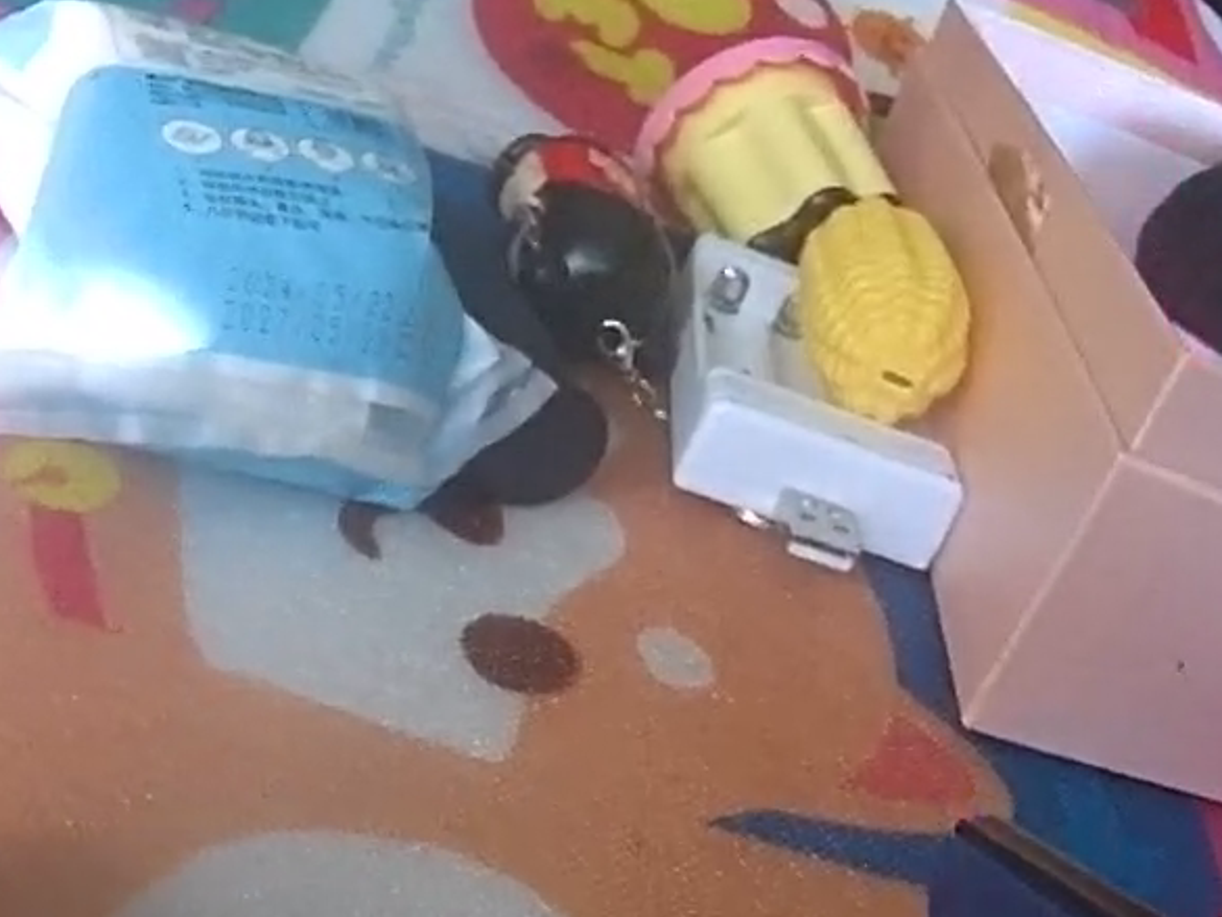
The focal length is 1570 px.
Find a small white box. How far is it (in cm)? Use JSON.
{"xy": [809, 420], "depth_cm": 25.2}
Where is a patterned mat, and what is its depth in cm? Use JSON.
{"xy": [214, 870], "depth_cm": 17.2}
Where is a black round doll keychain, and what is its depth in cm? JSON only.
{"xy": [590, 264], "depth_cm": 28.0}
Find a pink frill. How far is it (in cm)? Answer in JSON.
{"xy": [744, 63], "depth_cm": 32.1}
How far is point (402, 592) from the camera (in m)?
0.222
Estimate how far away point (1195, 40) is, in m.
0.518
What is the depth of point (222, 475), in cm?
23.5
